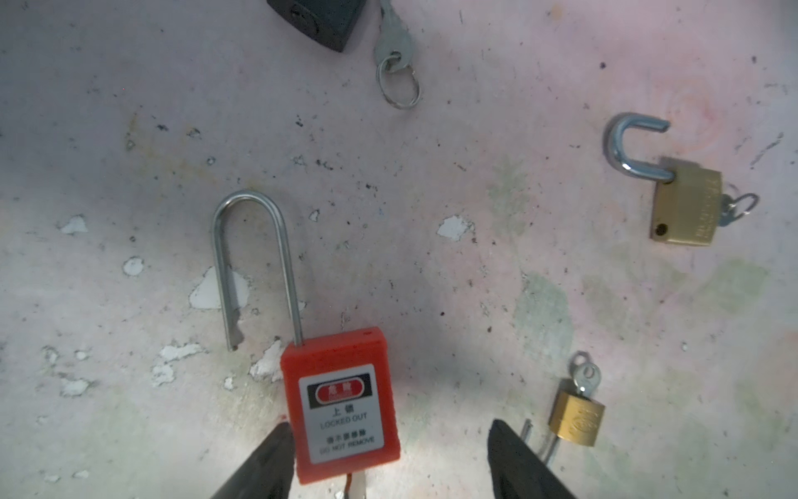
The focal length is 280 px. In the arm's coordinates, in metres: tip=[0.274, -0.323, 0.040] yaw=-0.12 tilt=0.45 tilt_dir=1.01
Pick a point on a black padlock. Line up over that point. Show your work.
Black padlock: at (319, 17)
Where the gripper would land: (379, 414)
Gap right in the picture: about -0.021 m
Gap up in the picture: about 0.139 m
Picture right, in the arm's axes = (cos(yaw), sin(yaw)) = (cos(-0.12), sin(-0.12)) = (0.993, -0.120)
Picture up, in the arm's axes = (-sin(yaw), cos(yaw)) = (0.120, 0.993)
Move = gap right * picture right + gap up * picture up = -0.021 * (0.993, -0.120) + 0.139 * (0.120, 0.993) = (-0.004, 0.141) m
Target = tip + move = (0.274, -0.323) + (-0.004, 0.141) = (0.270, -0.182) m
Distance to move = sqrt((-0.004)^2 + 0.141^2) = 0.141 m
Lined up before moving (within 0.02 m)? 0.141 >= 0.02, so no
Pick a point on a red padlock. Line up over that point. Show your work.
Red padlock: at (341, 406)
Where the gripper would land: (379, 414)
Gap right in the picture: about -0.014 m
Gap up in the picture: about 0.004 m
Picture right, in the arm's axes = (cos(yaw), sin(yaw)) = (cos(-0.12), sin(-0.12)) = (0.993, -0.120)
Picture up, in the arm's axes = (-sin(yaw), cos(yaw)) = (0.120, 0.993)
Move = gap right * picture right + gap up * picture up = -0.014 * (0.993, -0.120) + 0.004 * (0.120, 0.993) = (-0.013, 0.006) m
Target = tip + move = (0.274, -0.323) + (-0.013, 0.006) = (0.261, -0.317) m
Distance to move = sqrt((-0.013)^2 + 0.006^2) = 0.014 m
Lined up before moving (within 0.02 m)? 0.014 < 0.02, so yes
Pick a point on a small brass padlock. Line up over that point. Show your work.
Small brass padlock: at (576, 417)
Where the gripper would land: (379, 414)
Gap right in the picture: about 0.097 m
Gap up in the picture: about -0.016 m
Picture right, in the arm's axes = (cos(yaw), sin(yaw)) = (cos(-0.12), sin(-0.12)) = (0.993, -0.120)
Picture up, in the arm's axes = (-sin(yaw), cos(yaw)) = (0.120, 0.993)
Move = gap right * picture right + gap up * picture up = 0.097 * (0.993, -0.120) + (-0.016) * (0.120, 0.993) = (0.094, -0.028) m
Target = tip + move = (0.274, -0.323) + (0.094, -0.028) = (0.368, -0.351) m
Distance to move = sqrt(0.094^2 + (-0.028)^2) = 0.098 m
Lined up before moving (within 0.02 m)? 0.098 >= 0.02, so no
